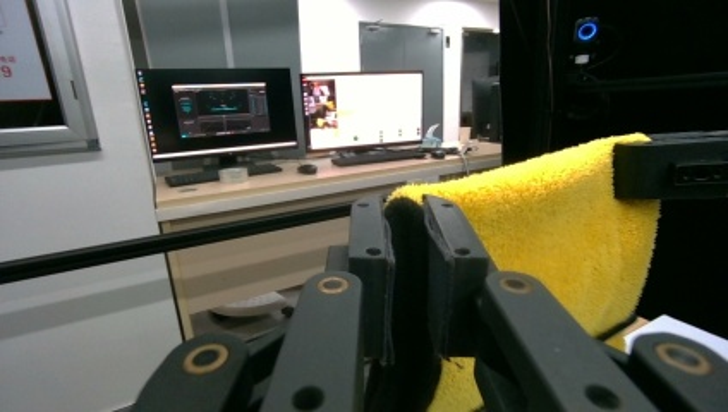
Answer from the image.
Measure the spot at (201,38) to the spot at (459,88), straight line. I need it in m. around 4.6 meters
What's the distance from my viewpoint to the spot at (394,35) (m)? around 4.8 meters
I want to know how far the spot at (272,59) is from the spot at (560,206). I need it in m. around 1.9 meters
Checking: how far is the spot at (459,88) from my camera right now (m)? around 5.6 meters
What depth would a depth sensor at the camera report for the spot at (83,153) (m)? around 1.0 meters
